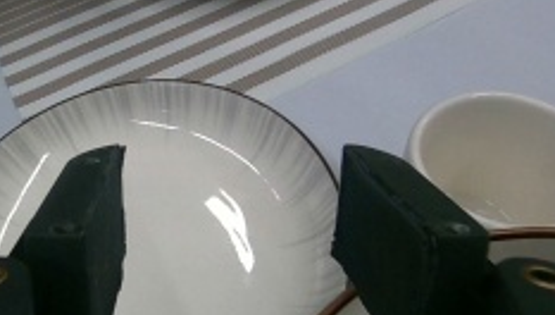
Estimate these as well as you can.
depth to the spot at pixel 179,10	356 mm
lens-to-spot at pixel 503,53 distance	324 mm
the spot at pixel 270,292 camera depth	217 mm
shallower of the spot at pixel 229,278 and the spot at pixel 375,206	the spot at pixel 375,206
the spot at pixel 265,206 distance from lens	240 mm
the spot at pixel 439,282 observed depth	74 mm
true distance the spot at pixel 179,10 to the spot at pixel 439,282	319 mm
